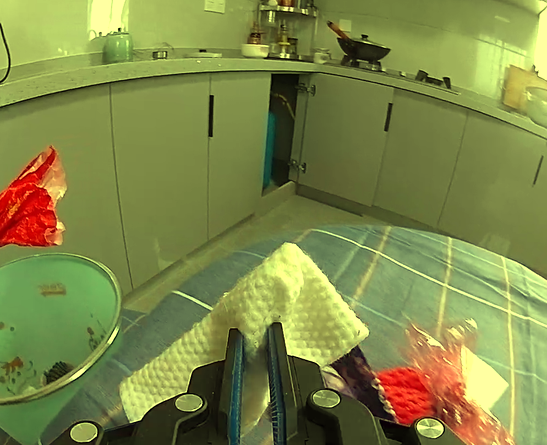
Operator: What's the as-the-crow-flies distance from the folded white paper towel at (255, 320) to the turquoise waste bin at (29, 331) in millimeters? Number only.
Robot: 413
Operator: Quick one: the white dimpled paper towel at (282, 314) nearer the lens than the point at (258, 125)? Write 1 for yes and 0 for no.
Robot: 1
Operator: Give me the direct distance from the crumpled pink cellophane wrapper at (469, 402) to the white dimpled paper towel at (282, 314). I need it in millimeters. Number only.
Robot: 168
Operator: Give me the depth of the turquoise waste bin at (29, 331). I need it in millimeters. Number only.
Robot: 353
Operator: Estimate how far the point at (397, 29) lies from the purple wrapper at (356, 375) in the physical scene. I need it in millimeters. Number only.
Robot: 2250
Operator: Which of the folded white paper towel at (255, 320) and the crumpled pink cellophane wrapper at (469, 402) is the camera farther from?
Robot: crumpled pink cellophane wrapper
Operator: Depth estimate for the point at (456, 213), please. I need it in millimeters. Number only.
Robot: 1594
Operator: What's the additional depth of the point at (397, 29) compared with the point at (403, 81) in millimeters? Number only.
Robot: 351
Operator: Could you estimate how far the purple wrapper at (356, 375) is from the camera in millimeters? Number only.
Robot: 194
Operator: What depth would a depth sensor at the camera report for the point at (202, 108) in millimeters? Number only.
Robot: 1067
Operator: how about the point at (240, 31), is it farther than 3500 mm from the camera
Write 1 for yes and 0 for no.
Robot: 0
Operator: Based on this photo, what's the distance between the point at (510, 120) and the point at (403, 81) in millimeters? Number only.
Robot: 564
